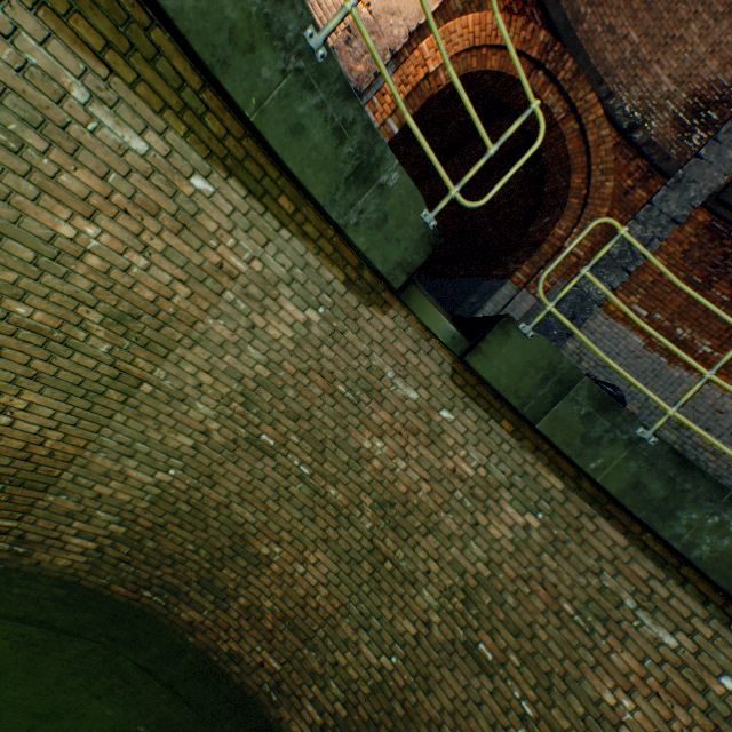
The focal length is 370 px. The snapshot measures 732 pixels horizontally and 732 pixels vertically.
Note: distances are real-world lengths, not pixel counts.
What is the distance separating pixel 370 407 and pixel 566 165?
6325 millimetres

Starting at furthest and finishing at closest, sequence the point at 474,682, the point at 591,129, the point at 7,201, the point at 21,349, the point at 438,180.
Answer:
the point at 438,180, the point at 591,129, the point at 474,682, the point at 21,349, the point at 7,201

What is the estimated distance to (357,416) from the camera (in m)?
3.91

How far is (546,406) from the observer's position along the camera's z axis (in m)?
3.59

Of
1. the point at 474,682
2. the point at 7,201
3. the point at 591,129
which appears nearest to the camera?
the point at 7,201

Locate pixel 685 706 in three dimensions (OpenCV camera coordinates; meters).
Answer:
(2.63, 2.80, 3.01)

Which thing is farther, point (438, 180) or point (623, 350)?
point (438, 180)

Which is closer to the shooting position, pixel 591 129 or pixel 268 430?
pixel 268 430

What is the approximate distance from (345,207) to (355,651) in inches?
178

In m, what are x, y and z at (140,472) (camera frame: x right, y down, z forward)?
(-2.19, 1.04, 3.55)

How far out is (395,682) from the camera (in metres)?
3.89

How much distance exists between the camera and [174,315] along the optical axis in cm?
305

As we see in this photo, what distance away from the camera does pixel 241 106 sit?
7.43ft

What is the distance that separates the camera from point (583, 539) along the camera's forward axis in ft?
11.9

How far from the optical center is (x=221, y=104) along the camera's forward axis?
2.48 metres

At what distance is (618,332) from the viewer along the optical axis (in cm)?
668

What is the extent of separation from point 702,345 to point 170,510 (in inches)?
331

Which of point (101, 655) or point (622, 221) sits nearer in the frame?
point (101, 655)

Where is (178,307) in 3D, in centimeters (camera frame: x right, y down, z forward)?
(-155, -49, 303)

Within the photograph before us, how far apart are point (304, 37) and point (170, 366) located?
263 centimetres

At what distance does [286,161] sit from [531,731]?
17.4 ft

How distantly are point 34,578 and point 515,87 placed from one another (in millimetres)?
9668

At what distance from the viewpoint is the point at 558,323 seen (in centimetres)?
669
